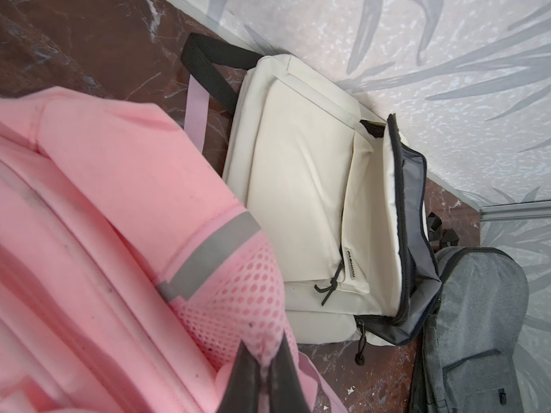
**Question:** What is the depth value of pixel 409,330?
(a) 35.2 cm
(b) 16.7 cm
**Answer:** a

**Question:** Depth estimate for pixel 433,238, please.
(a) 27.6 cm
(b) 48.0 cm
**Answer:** b

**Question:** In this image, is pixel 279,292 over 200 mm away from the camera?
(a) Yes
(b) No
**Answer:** b

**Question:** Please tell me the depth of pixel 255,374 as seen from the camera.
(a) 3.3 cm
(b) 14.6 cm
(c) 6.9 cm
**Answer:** c

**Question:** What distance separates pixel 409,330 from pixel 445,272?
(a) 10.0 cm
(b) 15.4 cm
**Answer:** b

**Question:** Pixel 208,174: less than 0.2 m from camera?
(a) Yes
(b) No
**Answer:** a

